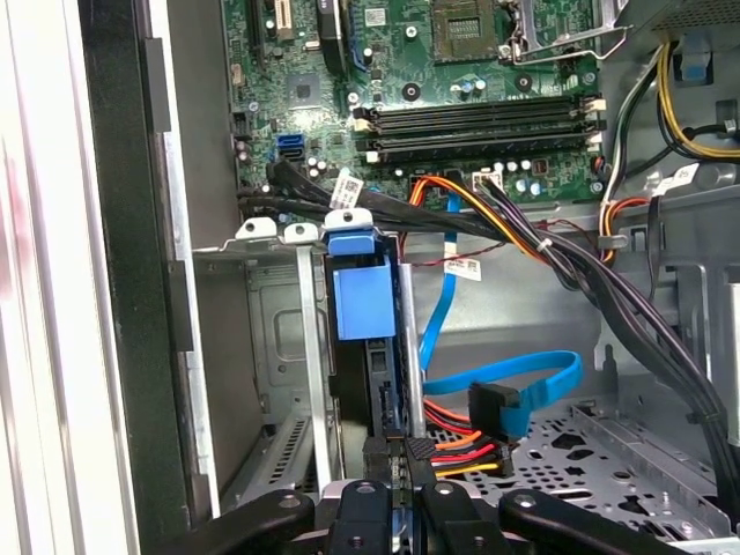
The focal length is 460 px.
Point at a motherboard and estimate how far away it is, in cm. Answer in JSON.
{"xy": [389, 93], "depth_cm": 30.5}
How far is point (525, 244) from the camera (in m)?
0.253
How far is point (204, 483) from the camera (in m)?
0.163
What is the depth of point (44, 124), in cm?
32.8
